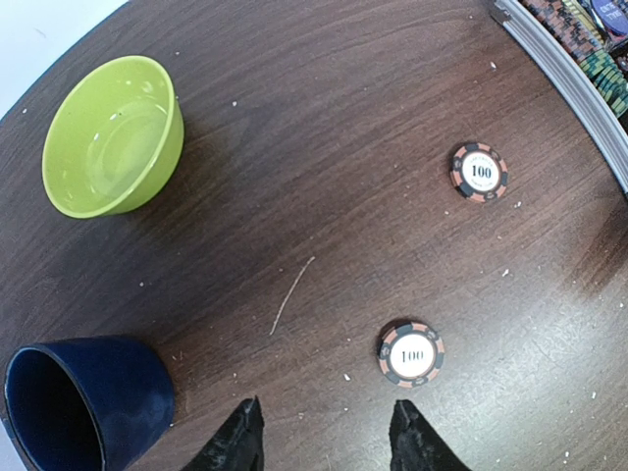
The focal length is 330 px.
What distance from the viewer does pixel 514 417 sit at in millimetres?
180

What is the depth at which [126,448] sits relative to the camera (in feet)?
0.421

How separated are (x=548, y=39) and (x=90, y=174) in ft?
1.187

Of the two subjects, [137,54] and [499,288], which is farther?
[137,54]

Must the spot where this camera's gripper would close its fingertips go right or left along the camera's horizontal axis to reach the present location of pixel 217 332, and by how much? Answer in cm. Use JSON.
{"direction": "left", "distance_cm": 6.9}

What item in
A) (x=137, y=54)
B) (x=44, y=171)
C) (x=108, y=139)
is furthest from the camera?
(x=137, y=54)

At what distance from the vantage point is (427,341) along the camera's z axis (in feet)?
0.610

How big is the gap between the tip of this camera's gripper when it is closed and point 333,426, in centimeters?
11.5

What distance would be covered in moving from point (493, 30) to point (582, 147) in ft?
0.397

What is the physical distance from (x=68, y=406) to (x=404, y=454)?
0.741 feet

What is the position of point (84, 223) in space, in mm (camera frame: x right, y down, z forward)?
(-190, -18, 217)

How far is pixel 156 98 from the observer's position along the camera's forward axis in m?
0.202

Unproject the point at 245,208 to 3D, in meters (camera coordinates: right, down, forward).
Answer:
(-0.049, -0.024, 0.208)

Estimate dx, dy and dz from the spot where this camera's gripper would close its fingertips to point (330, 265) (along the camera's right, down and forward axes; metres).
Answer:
(0.004, -0.041, 0.108)

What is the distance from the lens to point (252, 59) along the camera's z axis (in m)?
0.221

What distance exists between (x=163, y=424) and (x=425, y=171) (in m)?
0.239

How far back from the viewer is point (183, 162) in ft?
0.707

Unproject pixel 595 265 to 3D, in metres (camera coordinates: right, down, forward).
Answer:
(0.201, 0.015, 0.187)

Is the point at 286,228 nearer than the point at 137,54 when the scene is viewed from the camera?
Yes

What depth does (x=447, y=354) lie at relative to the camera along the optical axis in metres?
0.189

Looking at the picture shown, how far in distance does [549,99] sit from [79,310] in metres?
0.407

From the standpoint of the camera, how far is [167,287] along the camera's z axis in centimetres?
20.6

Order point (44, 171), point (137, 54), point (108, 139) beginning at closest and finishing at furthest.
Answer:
point (44, 171) → point (108, 139) → point (137, 54)

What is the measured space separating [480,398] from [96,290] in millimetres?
284

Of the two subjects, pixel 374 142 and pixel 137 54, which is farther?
pixel 137 54

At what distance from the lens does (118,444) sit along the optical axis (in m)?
0.121

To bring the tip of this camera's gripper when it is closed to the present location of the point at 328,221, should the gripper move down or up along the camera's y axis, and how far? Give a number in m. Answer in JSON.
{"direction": "up", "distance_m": 0.068}
